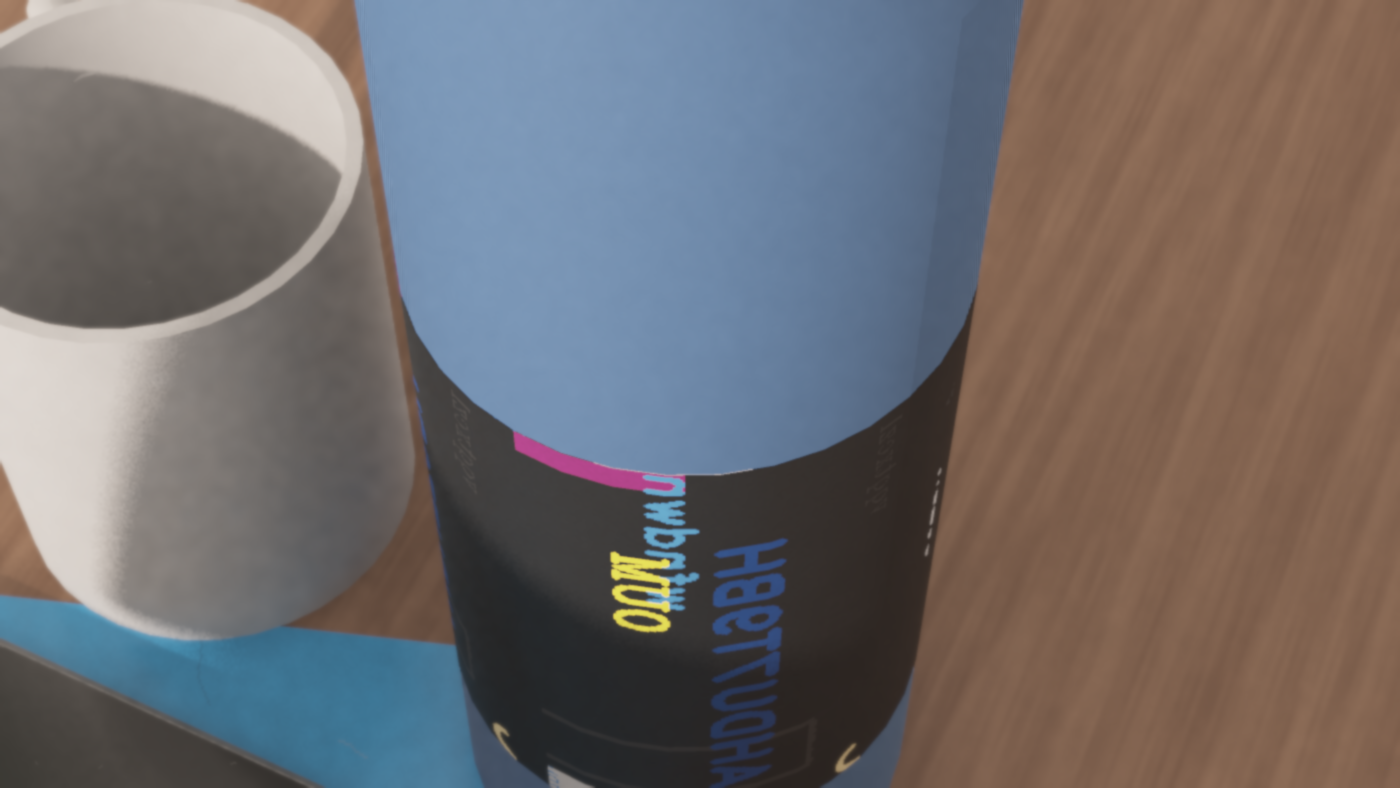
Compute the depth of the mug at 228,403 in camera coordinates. I'd say 43.8 centimetres.
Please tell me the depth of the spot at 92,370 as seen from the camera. Estimated at 42.2 centimetres.
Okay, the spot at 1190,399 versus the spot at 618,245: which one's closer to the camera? I'd say the spot at 618,245.
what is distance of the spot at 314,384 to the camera Approximately 45.1 centimetres.
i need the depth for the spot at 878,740 About 44.8 centimetres from the camera.
